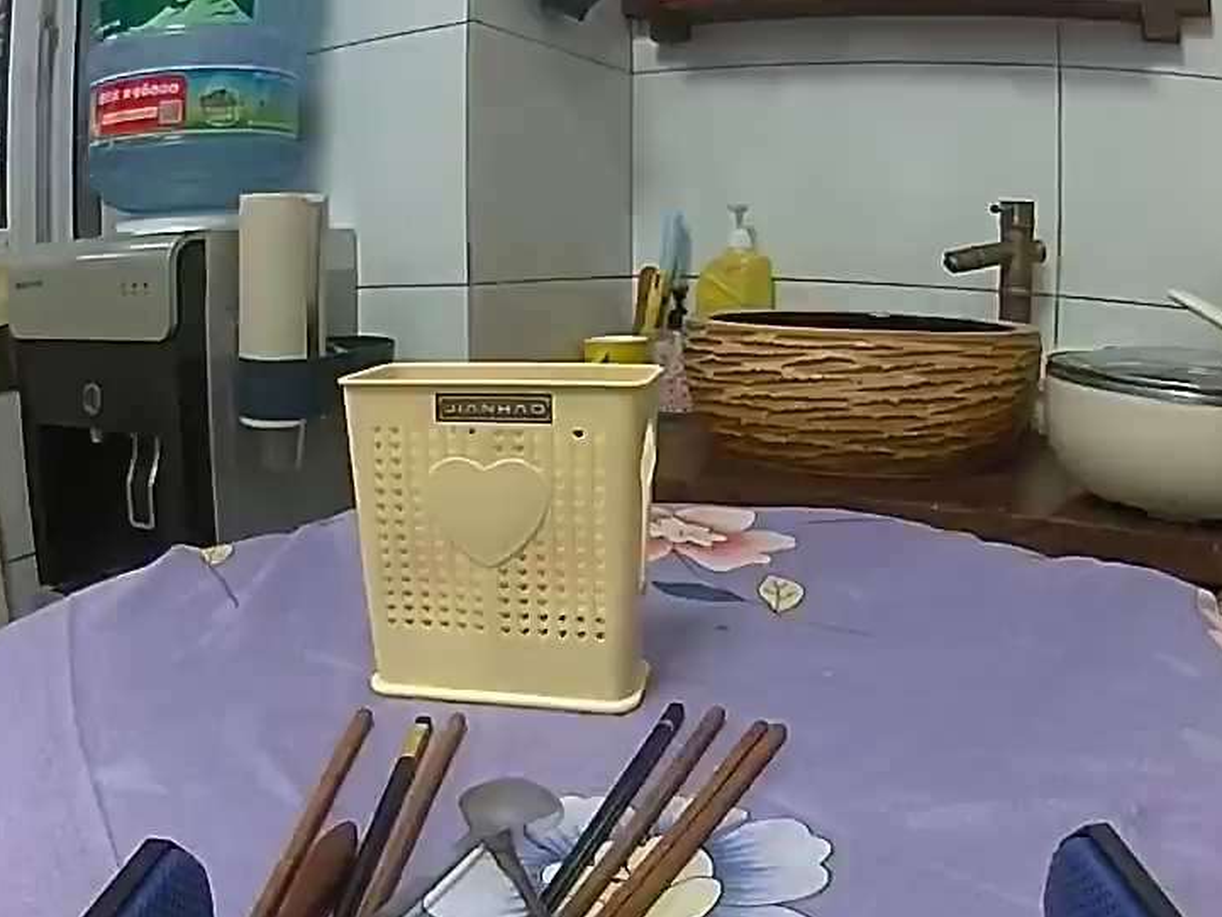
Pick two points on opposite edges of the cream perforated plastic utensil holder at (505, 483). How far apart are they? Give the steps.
True size ≈ 13.3 cm
Edges: (358, 532), (644, 538)
Size in the image = √((644 - 358)² + (538 - 532)²) = 286 px
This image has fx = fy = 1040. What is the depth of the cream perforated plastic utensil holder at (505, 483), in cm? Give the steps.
Distance = focal length × true size / size in the image = 1040 × 13.3 / 286 = 48.4 cm
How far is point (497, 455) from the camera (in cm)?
45.2
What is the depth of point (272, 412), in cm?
98.3
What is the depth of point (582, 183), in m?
1.287
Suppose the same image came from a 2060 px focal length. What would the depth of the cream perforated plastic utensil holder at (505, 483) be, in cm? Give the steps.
Distance = focal length × true size / size in the image = 2060 × 13.3 / 286 = 95.8 cm
